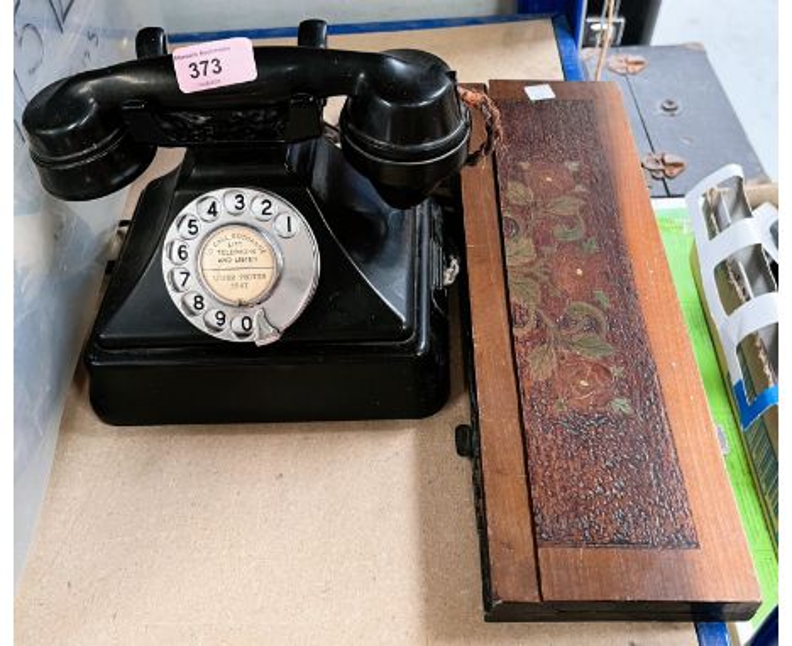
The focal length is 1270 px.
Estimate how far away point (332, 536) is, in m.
0.661
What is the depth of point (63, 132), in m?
0.617
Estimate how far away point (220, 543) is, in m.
0.662
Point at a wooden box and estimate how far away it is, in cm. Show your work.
Location: (589, 386)
Endpoints: (523, 82), (630, 614)
Span in pixels = sqrt((630 - 523)^2 + (614 - 82)^2) = 543 px
Physical span: about 28.3 cm
Distance from the camera = focal length * physical span / span in pixels = 1270 * 28.3 / 543 = 66.2 cm
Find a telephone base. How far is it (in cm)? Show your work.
Location: (273, 384)
Endpoints: (90, 391), (445, 374)
Span in pixels = sqrt((445 - 90)^2 + (391 - 374)^2) = 355 px
Physical span: about 19.1 cm
Distance from the camera = focal length * physical span / span in pixels = 1270 * 19.1 / 355 = 68.3 cm
